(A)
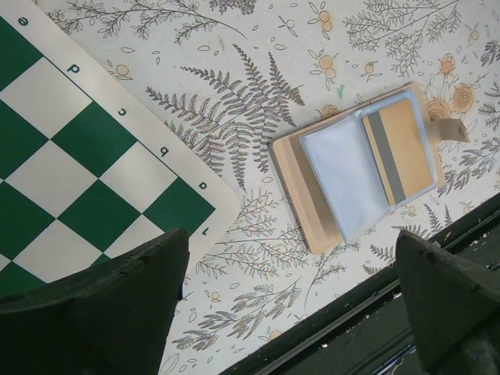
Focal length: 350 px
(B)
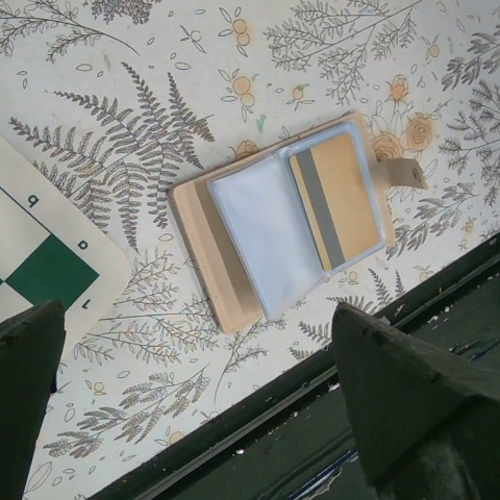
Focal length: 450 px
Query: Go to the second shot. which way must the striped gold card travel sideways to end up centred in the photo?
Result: Left.
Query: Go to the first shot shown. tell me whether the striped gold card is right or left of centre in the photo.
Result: Right.
